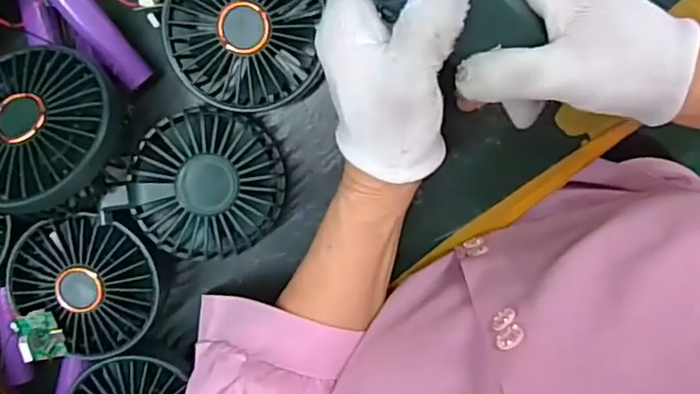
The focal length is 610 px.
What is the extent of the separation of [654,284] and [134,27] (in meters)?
0.304

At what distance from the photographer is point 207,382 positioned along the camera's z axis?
1.077 ft

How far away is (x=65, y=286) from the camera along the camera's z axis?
34.2cm

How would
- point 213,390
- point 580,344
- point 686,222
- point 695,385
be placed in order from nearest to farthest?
point 695,385 → point 580,344 → point 686,222 → point 213,390

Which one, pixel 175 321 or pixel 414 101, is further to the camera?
pixel 175 321

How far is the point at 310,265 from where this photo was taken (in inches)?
13.12

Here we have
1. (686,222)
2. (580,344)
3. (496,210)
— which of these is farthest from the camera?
(496,210)

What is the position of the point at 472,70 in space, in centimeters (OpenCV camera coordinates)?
(5.8, -6.0, 29.0)

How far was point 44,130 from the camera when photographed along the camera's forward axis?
11.60 inches

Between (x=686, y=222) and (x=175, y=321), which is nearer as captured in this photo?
(x=686, y=222)

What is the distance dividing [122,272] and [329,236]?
0.405ft

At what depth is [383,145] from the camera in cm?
29.1

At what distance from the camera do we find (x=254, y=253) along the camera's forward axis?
39.6 cm

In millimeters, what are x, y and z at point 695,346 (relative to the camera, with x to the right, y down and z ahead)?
(133, 58, 242)

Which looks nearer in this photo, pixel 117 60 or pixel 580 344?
pixel 580 344

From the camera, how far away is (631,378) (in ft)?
0.797

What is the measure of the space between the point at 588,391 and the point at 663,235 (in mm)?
87

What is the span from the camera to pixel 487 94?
294 millimetres

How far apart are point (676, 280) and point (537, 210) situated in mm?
131

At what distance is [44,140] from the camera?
29.6cm

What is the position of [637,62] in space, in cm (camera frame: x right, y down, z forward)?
(13.1, -6.1, 28.1)

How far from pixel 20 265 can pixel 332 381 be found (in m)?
0.191

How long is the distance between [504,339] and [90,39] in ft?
0.858
